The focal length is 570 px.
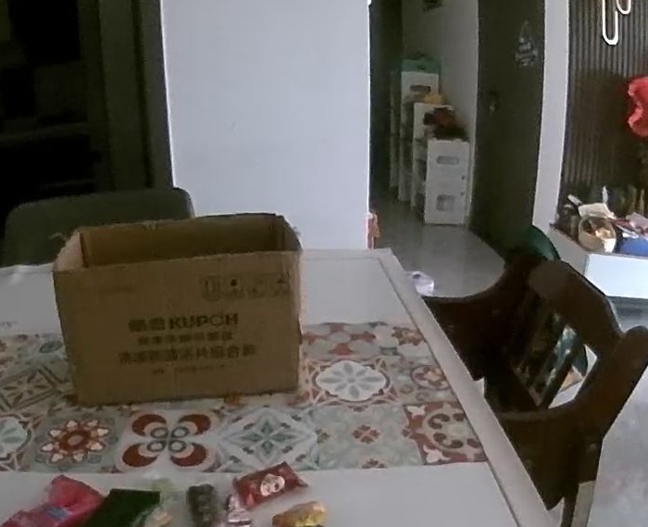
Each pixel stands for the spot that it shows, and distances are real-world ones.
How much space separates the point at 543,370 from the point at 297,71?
1158mm

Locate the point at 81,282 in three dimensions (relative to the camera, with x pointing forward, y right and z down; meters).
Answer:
(0.476, -0.213, 0.012)

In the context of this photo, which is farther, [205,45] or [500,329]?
[205,45]

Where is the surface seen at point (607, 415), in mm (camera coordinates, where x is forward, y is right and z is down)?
(590, 335, 156)

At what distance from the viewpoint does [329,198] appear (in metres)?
1.748

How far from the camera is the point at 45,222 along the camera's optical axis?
96.3cm

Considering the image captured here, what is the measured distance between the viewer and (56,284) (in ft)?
1.548

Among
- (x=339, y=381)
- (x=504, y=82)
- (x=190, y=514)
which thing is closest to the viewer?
(x=190, y=514)

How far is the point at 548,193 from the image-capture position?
2718mm

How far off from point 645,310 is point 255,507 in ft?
8.822

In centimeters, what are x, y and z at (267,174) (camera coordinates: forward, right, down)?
(169.4, -16.3, -26.8)

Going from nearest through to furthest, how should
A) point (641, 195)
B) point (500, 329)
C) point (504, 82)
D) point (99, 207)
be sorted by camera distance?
point (500, 329), point (99, 207), point (641, 195), point (504, 82)

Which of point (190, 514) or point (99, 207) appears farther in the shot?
point (99, 207)

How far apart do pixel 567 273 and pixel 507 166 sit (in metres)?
2.691

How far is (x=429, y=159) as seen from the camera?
3761mm

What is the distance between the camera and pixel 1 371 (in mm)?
585

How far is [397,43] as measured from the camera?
4568 millimetres

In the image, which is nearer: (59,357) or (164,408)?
(164,408)

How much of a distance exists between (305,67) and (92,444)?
1.366 metres

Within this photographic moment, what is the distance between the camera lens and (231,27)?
1.537 metres

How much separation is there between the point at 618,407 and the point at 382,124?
159.81 inches

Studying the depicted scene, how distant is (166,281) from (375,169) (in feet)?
13.604

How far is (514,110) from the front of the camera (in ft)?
10.295
